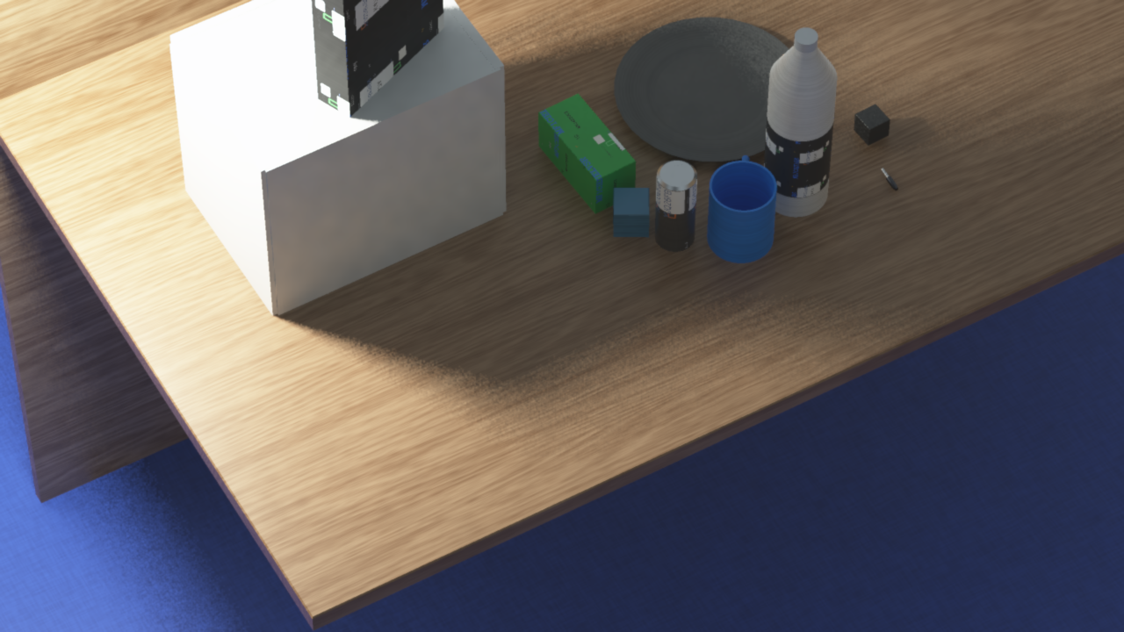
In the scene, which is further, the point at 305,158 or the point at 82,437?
the point at 82,437

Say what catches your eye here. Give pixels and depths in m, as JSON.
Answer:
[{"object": "block", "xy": [871, 125], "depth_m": 5.559}, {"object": "bottle", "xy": [801, 125], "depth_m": 5.357}]

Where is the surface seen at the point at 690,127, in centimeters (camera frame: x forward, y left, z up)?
(559.5, -17.5, 25.6)

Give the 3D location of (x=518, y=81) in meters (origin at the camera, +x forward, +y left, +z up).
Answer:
(5.652, 0.060, 0.323)

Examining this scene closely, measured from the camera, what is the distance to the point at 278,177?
519.0cm

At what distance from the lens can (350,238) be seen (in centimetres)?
536.1

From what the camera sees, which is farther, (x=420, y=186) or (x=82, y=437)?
(x=82, y=437)

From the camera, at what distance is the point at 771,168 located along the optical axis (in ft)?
17.89

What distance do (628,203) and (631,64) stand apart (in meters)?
0.28

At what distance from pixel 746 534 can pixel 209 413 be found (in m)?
1.27

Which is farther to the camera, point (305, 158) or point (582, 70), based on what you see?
point (582, 70)

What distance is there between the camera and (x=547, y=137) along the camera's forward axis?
553.6 cm

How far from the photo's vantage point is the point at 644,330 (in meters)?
5.38

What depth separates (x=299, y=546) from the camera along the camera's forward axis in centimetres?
516.8

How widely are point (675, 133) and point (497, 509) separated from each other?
664mm

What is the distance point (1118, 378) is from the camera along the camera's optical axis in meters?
6.49

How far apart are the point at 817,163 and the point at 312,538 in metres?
0.85

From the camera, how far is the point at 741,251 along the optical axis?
17.828 feet
